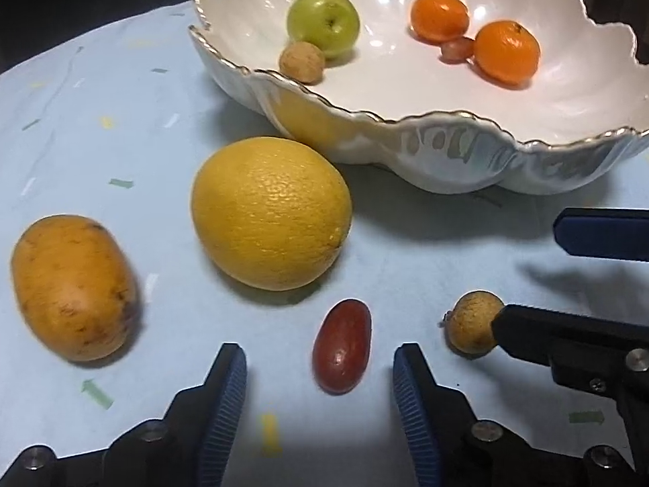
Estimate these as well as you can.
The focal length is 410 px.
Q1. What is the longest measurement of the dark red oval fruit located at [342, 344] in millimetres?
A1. Taking its longest dimension, the dark red oval fruit located at [342, 344] measures about 33 millimetres.

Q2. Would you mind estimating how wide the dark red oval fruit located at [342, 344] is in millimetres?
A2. A grasp on the dark red oval fruit located at [342, 344] requires a jaw opening of about 18 millimetres.

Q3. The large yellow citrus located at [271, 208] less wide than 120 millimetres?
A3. yes

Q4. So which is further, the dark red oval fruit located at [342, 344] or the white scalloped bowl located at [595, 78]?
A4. Between the dark red oval fruit located at [342, 344] and the white scalloped bowl located at [595, 78], the greater distance from the camera belongs to the white scalloped bowl.

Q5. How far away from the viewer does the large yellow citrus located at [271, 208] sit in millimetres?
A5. In this image, the depth of the large yellow citrus located at [271, 208] is roughly 128 millimetres.

